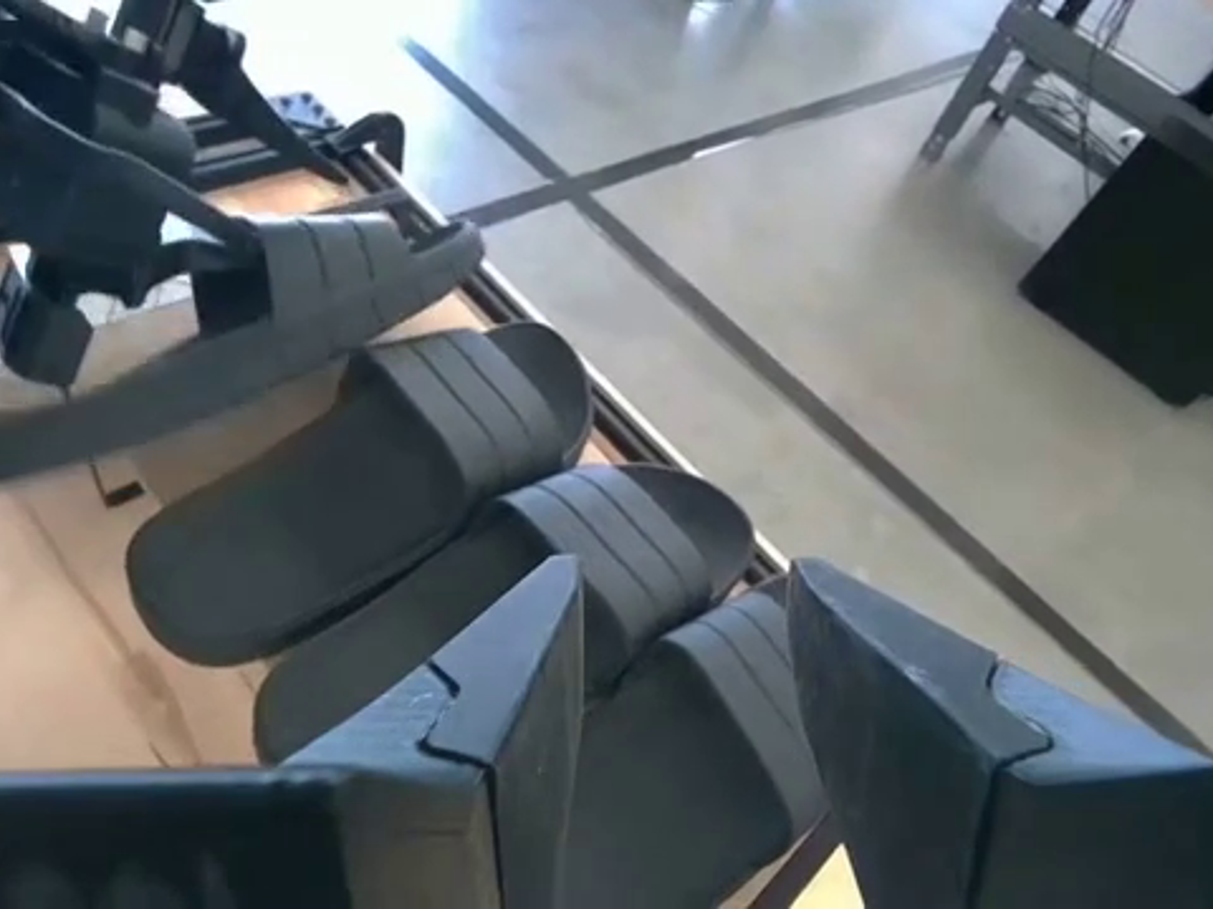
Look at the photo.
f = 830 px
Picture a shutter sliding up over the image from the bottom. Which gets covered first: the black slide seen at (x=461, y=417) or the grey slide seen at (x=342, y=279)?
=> the black slide
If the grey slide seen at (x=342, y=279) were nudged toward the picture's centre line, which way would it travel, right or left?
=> right
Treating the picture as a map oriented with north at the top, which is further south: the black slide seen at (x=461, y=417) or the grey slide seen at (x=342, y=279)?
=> the black slide
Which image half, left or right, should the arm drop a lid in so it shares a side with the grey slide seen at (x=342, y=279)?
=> left
